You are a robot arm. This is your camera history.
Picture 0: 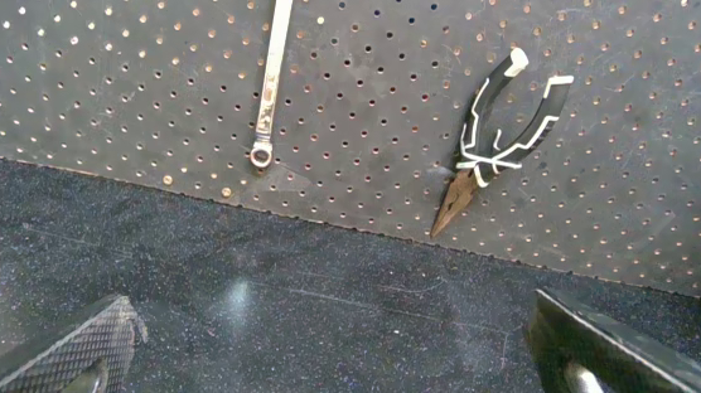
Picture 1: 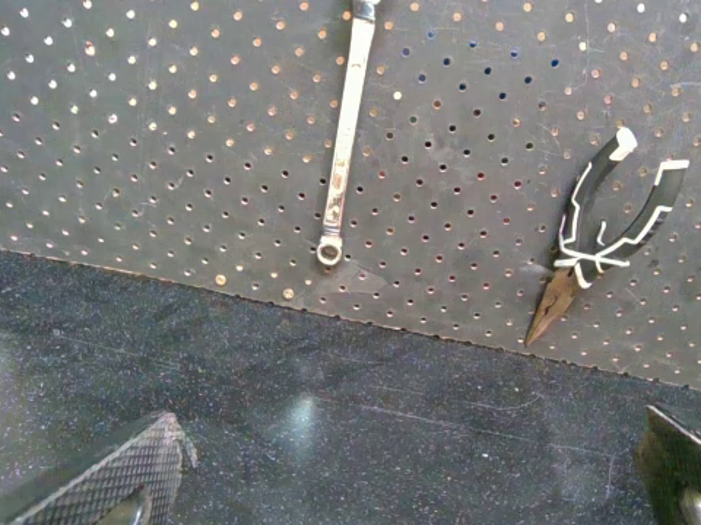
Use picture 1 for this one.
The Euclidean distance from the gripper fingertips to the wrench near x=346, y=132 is 24.4 centimeters.
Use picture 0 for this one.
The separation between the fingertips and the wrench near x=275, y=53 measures 24.4 centimeters.
